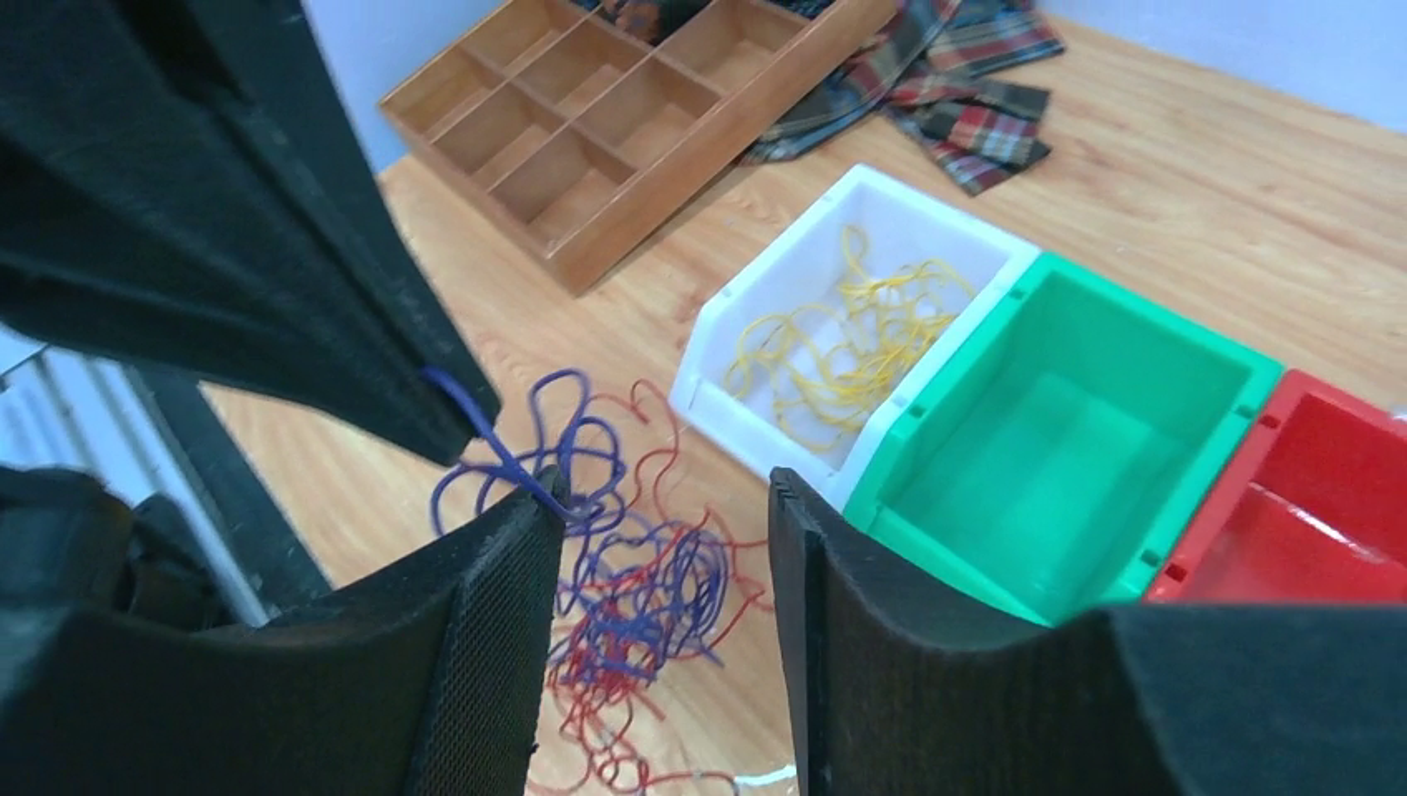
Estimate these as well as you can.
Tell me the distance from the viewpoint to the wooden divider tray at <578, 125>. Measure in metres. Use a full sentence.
The camera sees the wooden divider tray at <578, 125> at a depth of 0.523 m.

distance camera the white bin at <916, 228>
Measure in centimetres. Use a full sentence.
The range from the camera to the white bin at <916, 228> is 41.5 cm.

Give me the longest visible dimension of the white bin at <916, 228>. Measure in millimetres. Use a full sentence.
A ruler laid along the white bin at <916, 228> would read about 185 mm.

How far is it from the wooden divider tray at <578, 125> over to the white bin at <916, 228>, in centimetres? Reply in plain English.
Straight-line distance, the wooden divider tray at <578, 125> to the white bin at <916, 228>: 26.1 cm.

